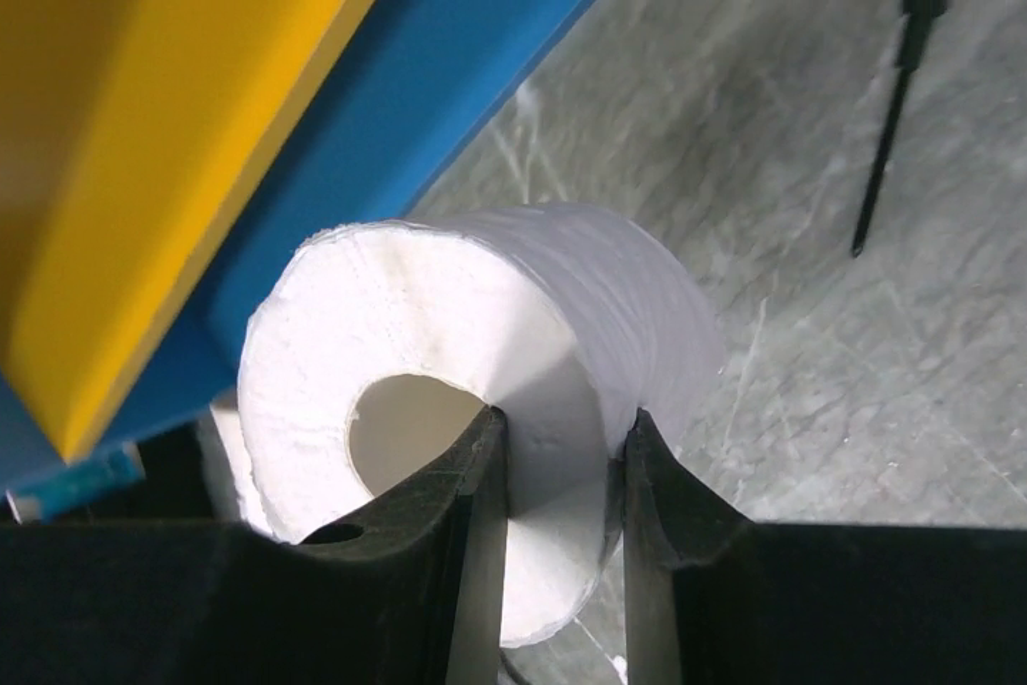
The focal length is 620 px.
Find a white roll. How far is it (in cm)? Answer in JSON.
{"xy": [527, 310], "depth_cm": 12.7}
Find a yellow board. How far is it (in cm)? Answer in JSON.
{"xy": [144, 93], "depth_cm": 25.7}
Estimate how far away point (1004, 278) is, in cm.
26.7
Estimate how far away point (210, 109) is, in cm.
24.3
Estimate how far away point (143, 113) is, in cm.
26.2
